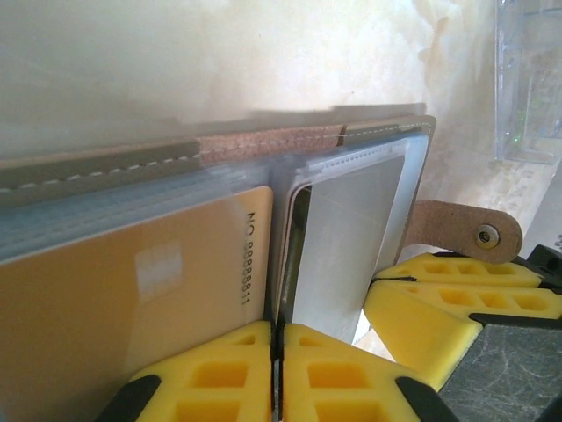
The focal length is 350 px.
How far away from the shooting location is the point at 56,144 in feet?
0.165

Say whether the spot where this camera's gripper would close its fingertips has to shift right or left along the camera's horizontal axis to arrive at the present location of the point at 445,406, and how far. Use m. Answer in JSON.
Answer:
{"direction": "right", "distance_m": 0.027}

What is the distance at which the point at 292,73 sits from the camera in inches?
3.05

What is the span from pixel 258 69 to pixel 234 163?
0.020 m

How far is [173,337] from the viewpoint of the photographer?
0.069 meters

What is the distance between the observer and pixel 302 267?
92 millimetres

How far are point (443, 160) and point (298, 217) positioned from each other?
4.44 inches

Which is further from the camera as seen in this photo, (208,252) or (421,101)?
(421,101)

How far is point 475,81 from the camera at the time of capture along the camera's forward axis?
0.508ft

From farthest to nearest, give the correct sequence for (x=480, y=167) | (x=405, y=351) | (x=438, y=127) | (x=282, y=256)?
(x=480, y=167) → (x=438, y=127) → (x=405, y=351) → (x=282, y=256)

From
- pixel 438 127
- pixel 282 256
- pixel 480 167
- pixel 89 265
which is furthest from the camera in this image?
pixel 480 167

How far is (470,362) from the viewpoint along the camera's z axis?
10.7cm

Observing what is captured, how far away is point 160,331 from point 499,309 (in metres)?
0.106

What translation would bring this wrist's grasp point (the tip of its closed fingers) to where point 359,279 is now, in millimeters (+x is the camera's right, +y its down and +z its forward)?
(29, -11, 29)

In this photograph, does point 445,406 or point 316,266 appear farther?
point 316,266

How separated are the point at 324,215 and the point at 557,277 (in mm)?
116

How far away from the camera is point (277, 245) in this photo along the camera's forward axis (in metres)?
0.081

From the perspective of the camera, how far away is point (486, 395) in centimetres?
10.8

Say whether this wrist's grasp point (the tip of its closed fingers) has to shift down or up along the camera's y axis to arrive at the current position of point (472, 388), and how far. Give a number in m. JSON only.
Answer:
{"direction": "down", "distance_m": 0.021}

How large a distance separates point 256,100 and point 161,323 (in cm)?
4.9

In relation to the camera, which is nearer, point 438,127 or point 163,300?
point 163,300

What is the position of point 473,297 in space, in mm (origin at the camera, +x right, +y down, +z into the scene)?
(68, 29, 117)

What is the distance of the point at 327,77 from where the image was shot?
86mm

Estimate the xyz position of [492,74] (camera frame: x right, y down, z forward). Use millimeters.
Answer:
(106, -68, 167)

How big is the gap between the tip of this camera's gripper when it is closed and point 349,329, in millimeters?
52

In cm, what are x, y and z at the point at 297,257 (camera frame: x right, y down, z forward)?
(0.6, 1.1, 8.9)

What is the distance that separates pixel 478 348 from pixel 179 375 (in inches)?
3.58
